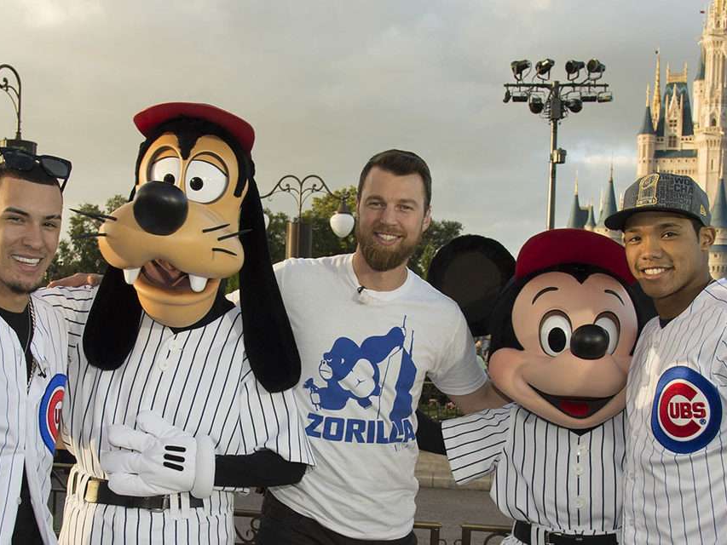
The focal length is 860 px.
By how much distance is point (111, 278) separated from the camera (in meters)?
3.32

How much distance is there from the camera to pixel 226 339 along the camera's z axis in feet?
11.0

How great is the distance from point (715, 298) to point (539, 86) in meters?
17.4

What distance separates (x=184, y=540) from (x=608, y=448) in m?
1.81

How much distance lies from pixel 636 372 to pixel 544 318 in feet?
1.58

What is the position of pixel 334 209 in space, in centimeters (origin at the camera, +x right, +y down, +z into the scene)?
(-174, -374, 5153)

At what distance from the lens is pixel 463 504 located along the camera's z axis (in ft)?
31.5

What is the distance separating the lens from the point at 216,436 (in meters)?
3.27

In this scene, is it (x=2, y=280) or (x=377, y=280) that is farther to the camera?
(x=377, y=280)

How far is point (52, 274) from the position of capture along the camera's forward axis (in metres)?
37.1

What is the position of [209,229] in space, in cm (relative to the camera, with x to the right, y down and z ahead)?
(-56, -16, 310)

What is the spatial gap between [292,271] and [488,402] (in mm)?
1114

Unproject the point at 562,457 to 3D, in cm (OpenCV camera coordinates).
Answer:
(85, 79, 372)

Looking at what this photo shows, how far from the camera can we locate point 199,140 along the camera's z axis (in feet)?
11.0

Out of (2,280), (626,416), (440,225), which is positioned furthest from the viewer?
(440,225)

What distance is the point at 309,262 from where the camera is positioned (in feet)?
12.9

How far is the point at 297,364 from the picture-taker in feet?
11.1

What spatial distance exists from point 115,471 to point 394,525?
4.02 feet

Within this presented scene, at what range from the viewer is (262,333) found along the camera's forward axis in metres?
3.32

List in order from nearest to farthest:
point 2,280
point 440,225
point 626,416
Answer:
1. point 2,280
2. point 626,416
3. point 440,225

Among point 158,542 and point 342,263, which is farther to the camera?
point 342,263

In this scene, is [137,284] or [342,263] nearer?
[137,284]

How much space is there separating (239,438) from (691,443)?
1.65m
